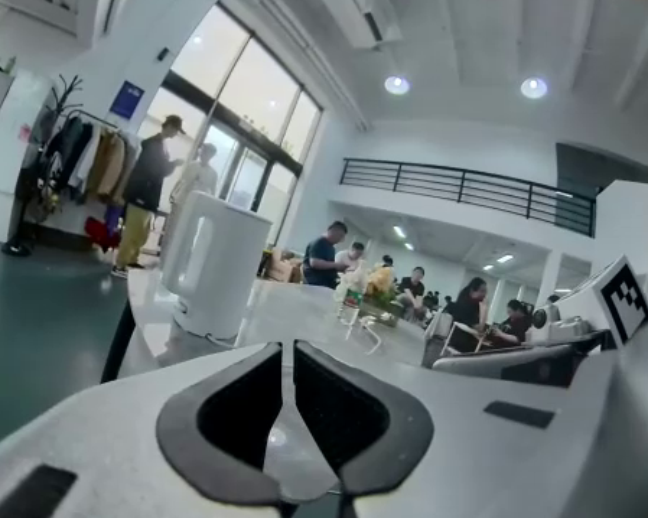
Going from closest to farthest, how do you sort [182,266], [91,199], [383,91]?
1. [182,266]
2. [91,199]
3. [383,91]

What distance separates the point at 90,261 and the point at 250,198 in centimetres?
324.1

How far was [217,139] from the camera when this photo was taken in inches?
129.66

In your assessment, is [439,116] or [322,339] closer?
[322,339]

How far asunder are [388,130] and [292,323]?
21.725ft

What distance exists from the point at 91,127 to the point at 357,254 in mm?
4230

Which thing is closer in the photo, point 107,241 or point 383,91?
point 107,241

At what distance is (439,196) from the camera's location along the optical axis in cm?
476.4

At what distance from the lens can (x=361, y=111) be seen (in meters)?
5.374

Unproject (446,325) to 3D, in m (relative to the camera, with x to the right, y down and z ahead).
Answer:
(1.929, 1.049, 3.282)

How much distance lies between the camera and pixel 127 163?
5.882 feet

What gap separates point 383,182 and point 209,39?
16.365 ft

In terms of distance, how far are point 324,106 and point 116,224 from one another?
5.481 m

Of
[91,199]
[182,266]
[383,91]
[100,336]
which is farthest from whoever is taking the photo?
[383,91]

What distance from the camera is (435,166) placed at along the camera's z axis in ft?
15.758

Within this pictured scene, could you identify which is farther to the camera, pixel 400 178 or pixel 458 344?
pixel 400 178

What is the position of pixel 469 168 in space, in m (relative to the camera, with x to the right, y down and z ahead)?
(3.425, -1.969, 4.449)

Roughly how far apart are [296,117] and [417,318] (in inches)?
202.02

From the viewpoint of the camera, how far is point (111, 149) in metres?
1.546

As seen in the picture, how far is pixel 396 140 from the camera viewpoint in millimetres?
5461

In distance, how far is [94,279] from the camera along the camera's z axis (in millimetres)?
1527

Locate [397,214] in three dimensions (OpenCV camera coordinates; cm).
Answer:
(184.1, -107.7, 533.3)

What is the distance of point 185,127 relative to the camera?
2.683m
